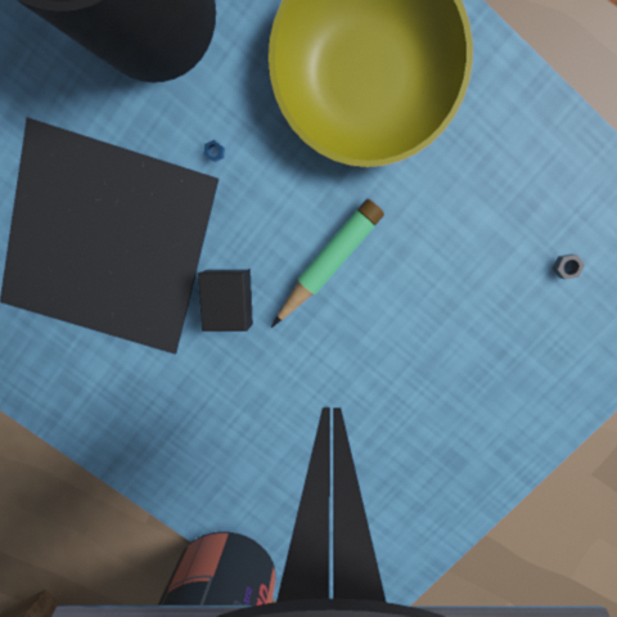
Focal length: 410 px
Input: If the end effector travels 18 cm straight along where it's pointed, does it stop short of the nut near (x=208, y=151)?
Output: No
Input: Is the nut near (x=575, y=268) less than 8 cm from the gripper's fingertips?
Output: No
Input: Advance the TCP 8 cm along its approach direction: would it remain short of the tile near (x=104, y=237)?
Output: Yes
Input: Should the end effector go left or right so it's aligned with the bowl near (x=370, y=73)?
Output: right
Input: After a 7 cm push forward along its pointing axis, is the end effector still shy of the bowl near (x=370, y=73)?
Output: Yes
Input: Left/right offset of the tile near (x=104, y=237) with respect to the end effector? (in cm)
Output: 13 to the left
